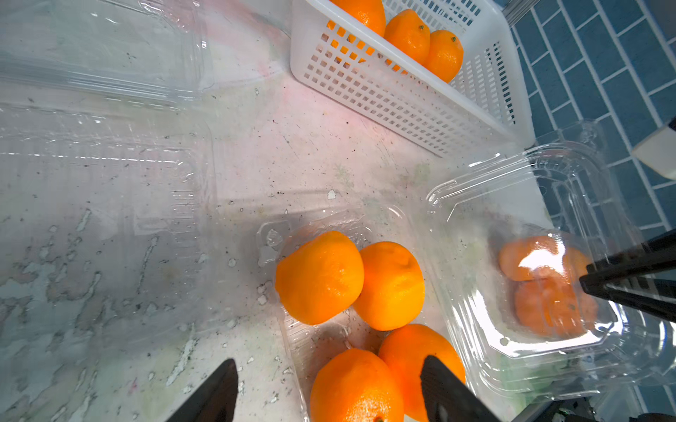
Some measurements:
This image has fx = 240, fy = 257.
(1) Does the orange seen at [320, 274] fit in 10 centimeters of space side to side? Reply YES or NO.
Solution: YES
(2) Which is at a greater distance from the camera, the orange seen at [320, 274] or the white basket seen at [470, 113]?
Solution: the white basket
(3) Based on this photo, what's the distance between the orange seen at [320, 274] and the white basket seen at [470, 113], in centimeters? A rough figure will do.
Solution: about 26 centimeters
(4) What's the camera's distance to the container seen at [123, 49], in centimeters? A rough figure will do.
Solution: about 21 centimeters
